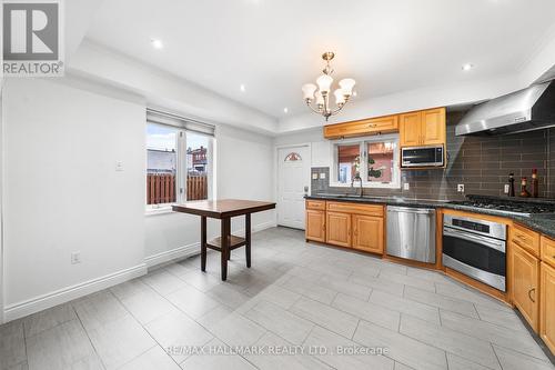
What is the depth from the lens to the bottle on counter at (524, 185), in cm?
273.0
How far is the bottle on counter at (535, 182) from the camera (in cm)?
266.6
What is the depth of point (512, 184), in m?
2.842
